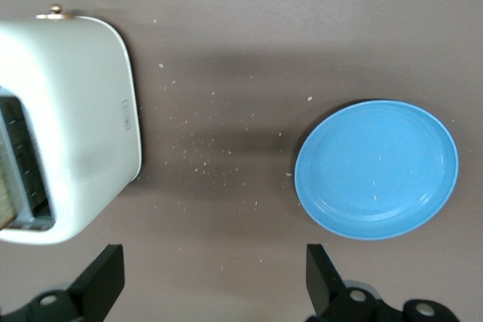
**Question:** Which direction on screen, down or up, brings the blue plate located at (378,166) to the toaster? Format: JSON
**Answer:** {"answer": "up"}

**Question:** Which horizontal direction in the frame leads the toaster to the blue plate located at (378,166)? Format: JSON
**Answer:** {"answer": "right"}

**Question:** would the toaster travel farther from the camera or closer to it on its way to the blue plate located at (378,166)? Format: JSON
**Answer:** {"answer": "farther"}

